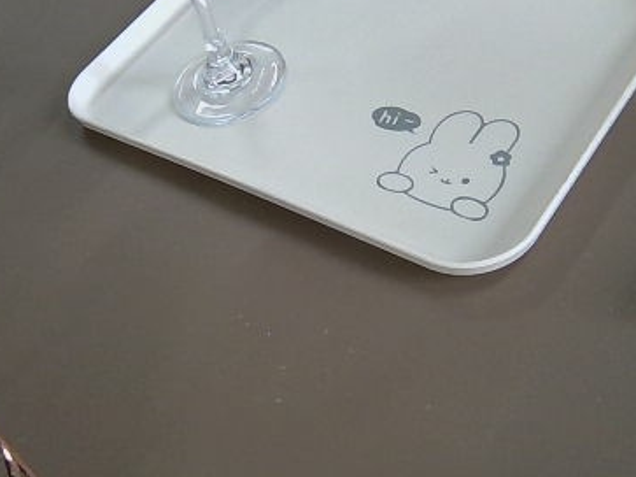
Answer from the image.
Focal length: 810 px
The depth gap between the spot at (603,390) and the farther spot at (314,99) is 14.3 cm.
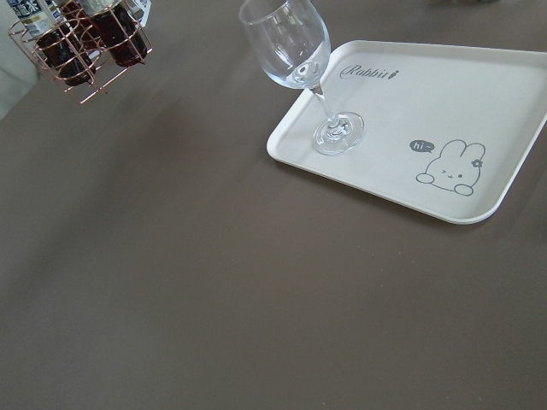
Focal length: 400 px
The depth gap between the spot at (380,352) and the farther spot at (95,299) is 22.1 cm.
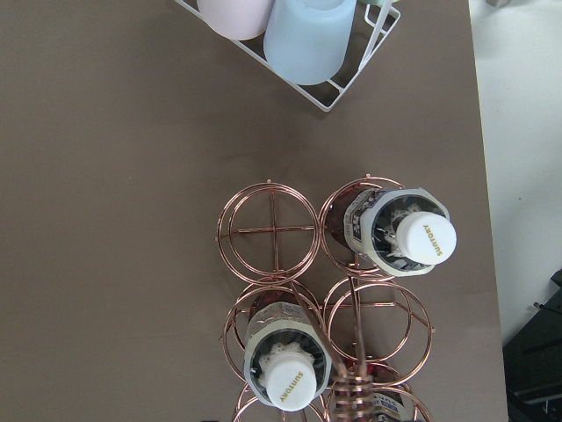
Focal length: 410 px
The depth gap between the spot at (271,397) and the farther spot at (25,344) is 22.2 cm.
